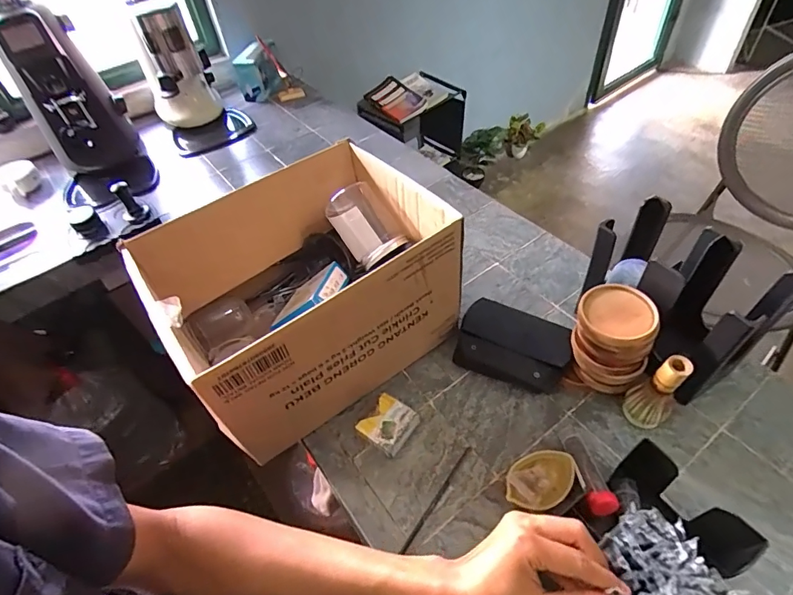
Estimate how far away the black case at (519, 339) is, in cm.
73.8
